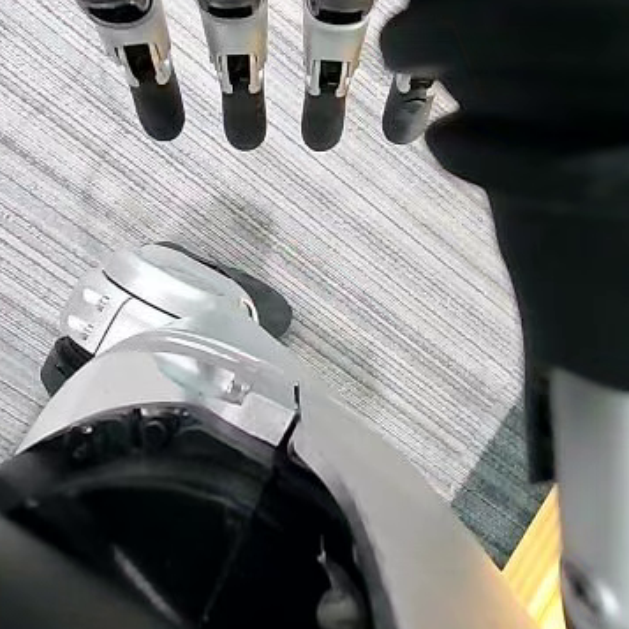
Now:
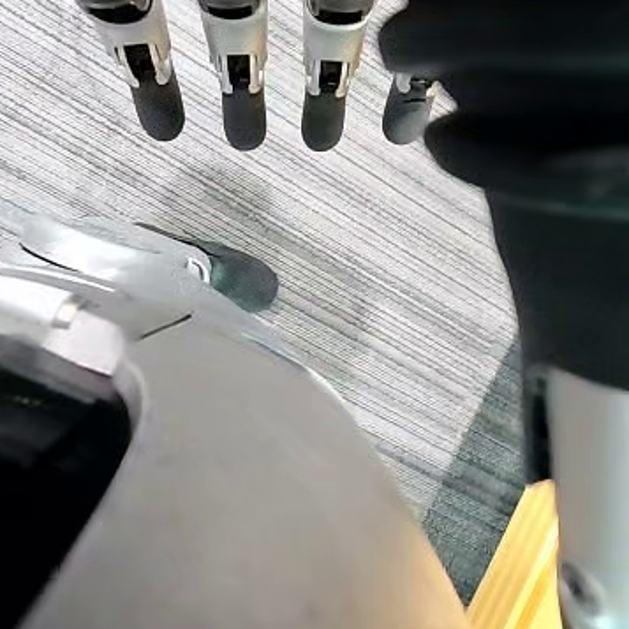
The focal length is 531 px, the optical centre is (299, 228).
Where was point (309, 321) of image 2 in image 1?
[319, 358]
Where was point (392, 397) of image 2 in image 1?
[389, 443]
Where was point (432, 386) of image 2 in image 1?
[430, 438]
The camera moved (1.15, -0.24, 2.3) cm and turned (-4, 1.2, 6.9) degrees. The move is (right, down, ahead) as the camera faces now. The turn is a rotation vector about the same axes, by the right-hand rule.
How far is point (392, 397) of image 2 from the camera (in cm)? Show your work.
Same point in image 1: (389, 443)
Lens distortion: small
With the camera's turn undone = (389, 443) rotated by (4, -1.2, -6.9) degrees = (398, 389)
Parallax in y = 389 - 397 = -8 px, too small to triangulate
Depth ≈ 64.7 cm
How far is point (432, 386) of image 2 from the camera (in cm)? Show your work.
Same point in image 1: (430, 438)
Lens distortion: small
With the camera's turn undone = (430, 438) rotated by (4, -1.2, -6.9) degrees = (437, 379)
Parallax in y = 379 - 386 = -7 px, too small to triangulate
Depth ≈ 66.1 cm
